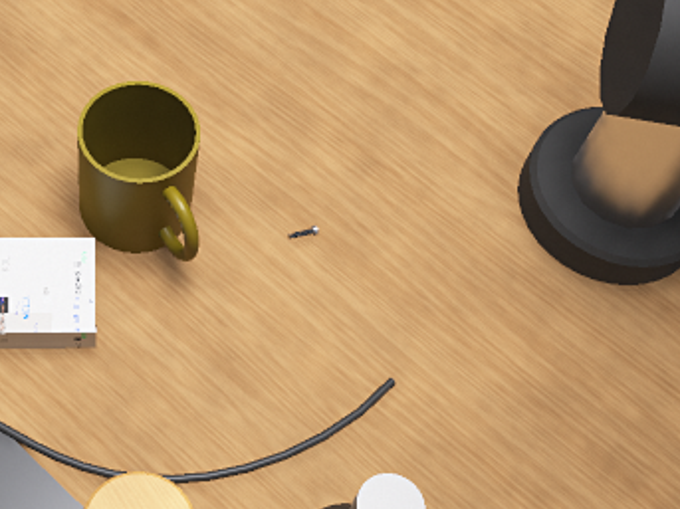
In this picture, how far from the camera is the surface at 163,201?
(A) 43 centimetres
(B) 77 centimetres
B
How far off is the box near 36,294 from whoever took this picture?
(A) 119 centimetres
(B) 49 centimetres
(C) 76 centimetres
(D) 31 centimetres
C
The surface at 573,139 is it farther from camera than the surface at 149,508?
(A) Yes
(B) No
A
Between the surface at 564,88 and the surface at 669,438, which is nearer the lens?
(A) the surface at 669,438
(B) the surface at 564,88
A
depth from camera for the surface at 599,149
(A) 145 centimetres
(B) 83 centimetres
B
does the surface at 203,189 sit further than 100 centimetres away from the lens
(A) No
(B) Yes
A
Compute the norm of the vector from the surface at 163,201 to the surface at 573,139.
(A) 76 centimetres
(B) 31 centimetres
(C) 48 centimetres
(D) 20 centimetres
B
